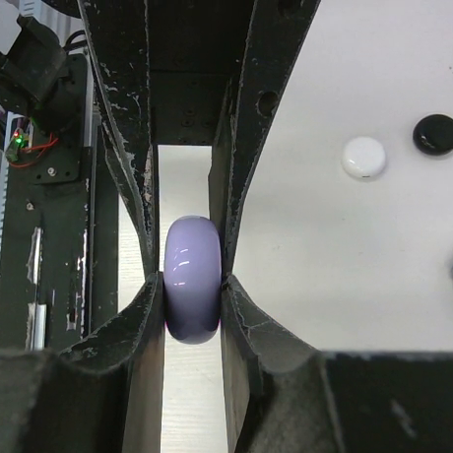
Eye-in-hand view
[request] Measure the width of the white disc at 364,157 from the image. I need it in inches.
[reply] Roughly 1.9 in
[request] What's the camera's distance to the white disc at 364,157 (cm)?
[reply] Roughly 44.0 cm
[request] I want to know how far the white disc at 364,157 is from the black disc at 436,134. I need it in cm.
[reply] Roughly 8.4 cm
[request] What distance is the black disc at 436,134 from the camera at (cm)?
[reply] Roughly 43.3 cm
